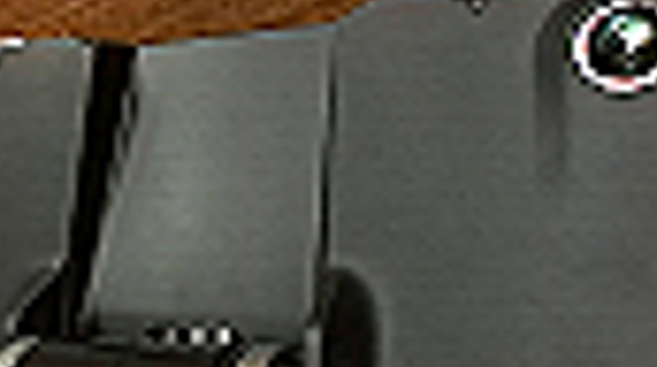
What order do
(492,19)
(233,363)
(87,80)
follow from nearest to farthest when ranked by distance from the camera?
1. (233,363)
2. (492,19)
3. (87,80)

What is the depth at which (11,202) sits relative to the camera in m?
0.504

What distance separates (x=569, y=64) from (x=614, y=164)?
0.217ft

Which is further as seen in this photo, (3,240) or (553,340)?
(3,240)

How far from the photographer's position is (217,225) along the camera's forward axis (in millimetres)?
487

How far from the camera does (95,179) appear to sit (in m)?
0.509

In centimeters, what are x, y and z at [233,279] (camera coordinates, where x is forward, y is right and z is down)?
(47.2, -6.7, 6.7)

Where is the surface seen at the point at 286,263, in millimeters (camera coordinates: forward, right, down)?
(470, -29, 55)

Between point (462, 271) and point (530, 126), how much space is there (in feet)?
0.317

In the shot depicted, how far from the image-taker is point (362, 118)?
1.485 ft

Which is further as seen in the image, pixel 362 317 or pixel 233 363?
pixel 362 317

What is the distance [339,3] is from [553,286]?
0.417 meters

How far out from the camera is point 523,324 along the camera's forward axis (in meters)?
0.396

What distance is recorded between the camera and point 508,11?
45.2 cm

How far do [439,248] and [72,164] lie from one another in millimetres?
274

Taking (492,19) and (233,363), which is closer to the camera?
(233,363)

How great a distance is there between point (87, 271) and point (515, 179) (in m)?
0.302

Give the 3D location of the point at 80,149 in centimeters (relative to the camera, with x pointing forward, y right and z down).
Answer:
(50.4, -18.5, -2.6)

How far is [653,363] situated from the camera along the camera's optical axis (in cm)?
38.0

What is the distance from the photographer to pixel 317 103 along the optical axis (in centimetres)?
49.1

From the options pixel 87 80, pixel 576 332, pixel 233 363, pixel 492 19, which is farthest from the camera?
pixel 87 80

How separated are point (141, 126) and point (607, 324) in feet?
1.154

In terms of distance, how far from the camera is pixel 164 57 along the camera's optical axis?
1.761 ft
